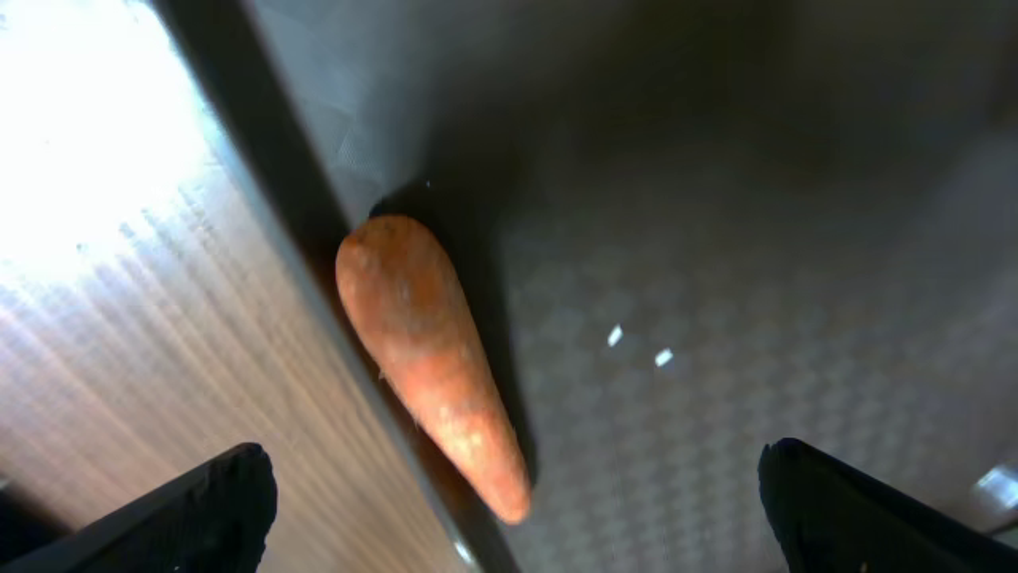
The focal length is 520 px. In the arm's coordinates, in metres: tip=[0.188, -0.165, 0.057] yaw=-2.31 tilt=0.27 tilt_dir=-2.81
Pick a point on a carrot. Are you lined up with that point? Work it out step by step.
Carrot: at (401, 293)
Going straight down, the gripper lands at: (468, 326)
Error right in the picture ≈ -0.015 m
Error up in the picture ≈ 0.015 m
Picture right, in the arm's axes = (cos(yaw), sin(yaw)) = (cos(-2.31), sin(-2.31)) = (-0.674, -0.739)
Picture up, in the arm's axes = (-sin(yaw), cos(yaw)) = (0.739, -0.674)
Move = error right × picture right + error up × picture up = -0.015 × (-0.674, -0.739) + 0.015 × (0.739, -0.674) = (0.021, 0.001) m
Goal = tip + move = (0.188, -0.165) + (0.021, 0.001) = (0.209, -0.164) m
Length of the move = √(0.021² + 0.001²) = 0.021 m
Lined up (within 0.02 m)? 0.021 ≥ 0.02, so no
